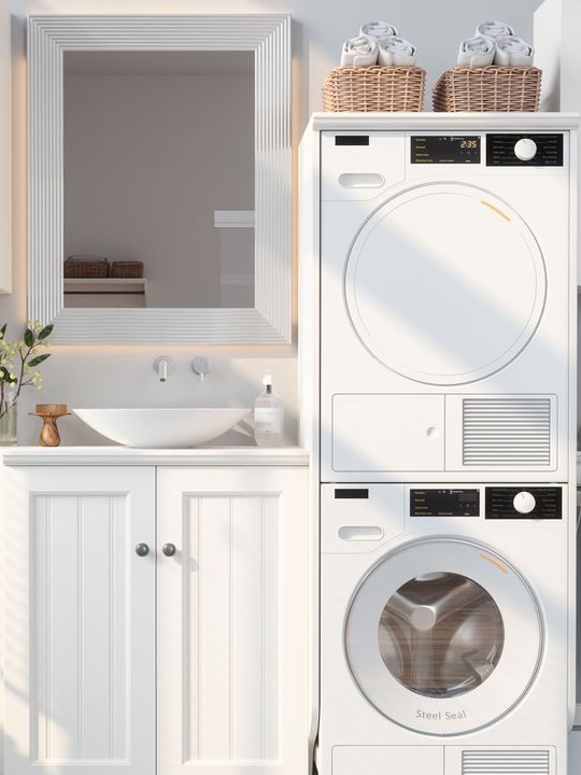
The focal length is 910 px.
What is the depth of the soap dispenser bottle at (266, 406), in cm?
246.3
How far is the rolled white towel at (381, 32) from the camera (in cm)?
227.9
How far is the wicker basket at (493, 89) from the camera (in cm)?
221.3
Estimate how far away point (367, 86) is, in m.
2.232
